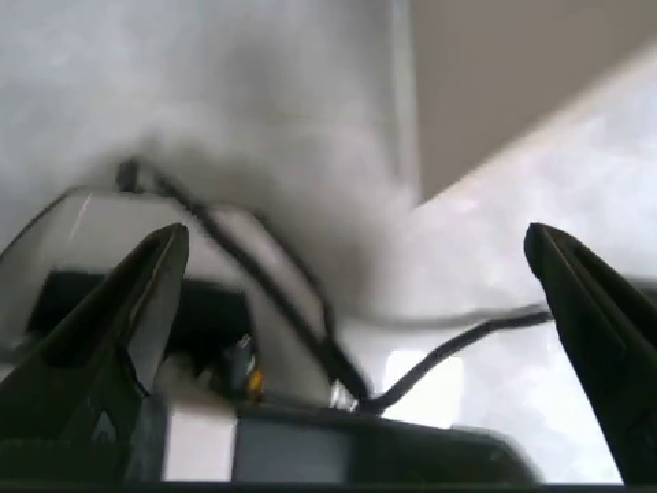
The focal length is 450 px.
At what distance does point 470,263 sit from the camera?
78.6 centimetres

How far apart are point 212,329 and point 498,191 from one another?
52.9cm

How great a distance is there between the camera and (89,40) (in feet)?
2.671

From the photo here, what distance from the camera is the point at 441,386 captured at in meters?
0.811

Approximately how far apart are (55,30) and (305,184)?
1.791ft

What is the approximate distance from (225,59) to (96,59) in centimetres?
24.1

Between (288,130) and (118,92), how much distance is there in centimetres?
32.2

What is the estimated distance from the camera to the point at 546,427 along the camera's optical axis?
80.9 centimetres

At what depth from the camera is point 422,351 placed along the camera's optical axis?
811mm

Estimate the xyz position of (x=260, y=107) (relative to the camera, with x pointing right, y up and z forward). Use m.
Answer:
(-0.122, 0.248, 0.800)

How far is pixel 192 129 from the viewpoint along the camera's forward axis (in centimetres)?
80.7

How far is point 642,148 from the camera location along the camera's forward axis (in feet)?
2.470

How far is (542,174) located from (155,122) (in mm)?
690

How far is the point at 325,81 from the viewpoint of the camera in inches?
31.24

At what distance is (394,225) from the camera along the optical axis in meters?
0.792

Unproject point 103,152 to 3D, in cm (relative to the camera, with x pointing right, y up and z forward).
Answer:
(-41.1, 17.1, 81.0)

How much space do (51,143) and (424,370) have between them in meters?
0.795

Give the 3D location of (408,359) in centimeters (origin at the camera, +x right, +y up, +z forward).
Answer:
(14.5, -20.6, 81.6)
